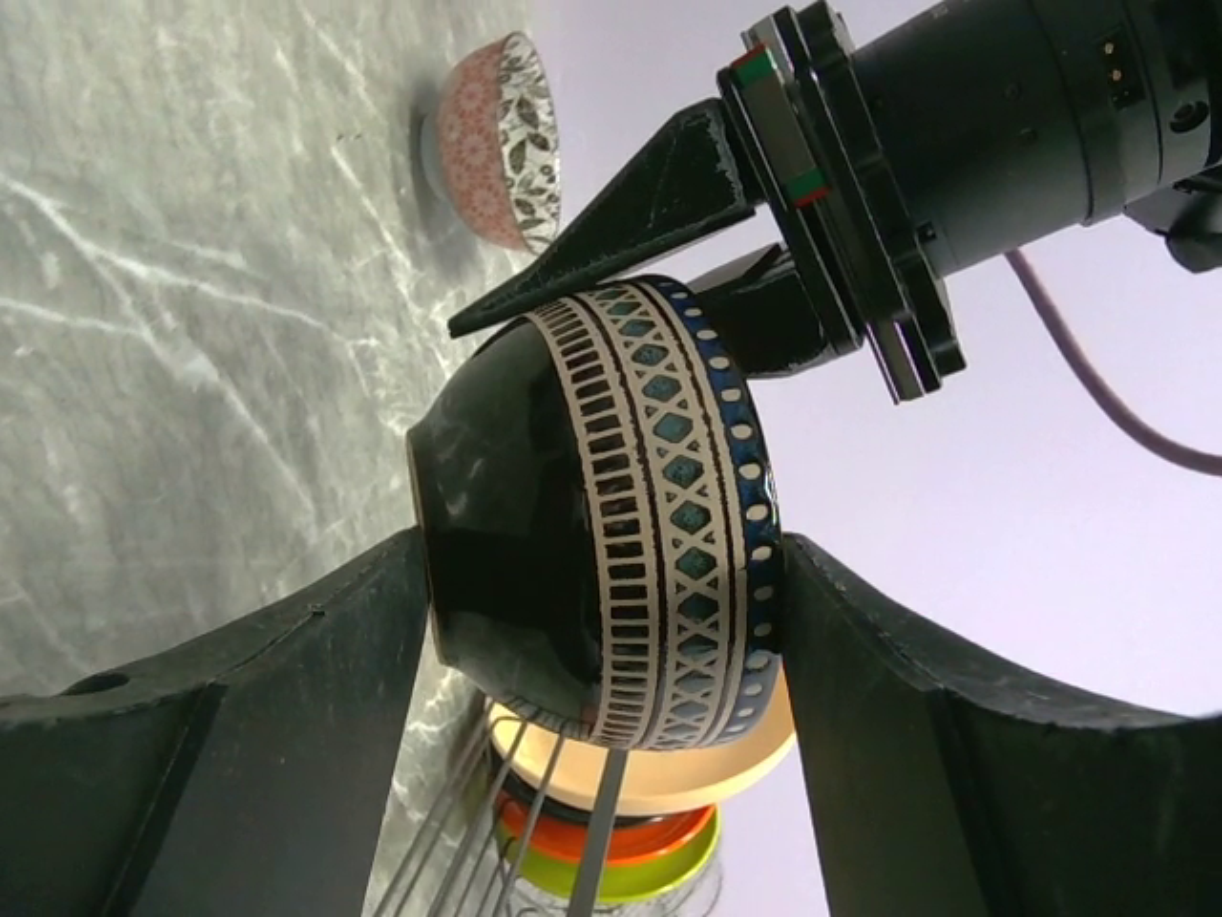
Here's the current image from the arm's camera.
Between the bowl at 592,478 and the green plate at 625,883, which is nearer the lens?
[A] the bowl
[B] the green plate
A
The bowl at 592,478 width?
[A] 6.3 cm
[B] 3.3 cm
A
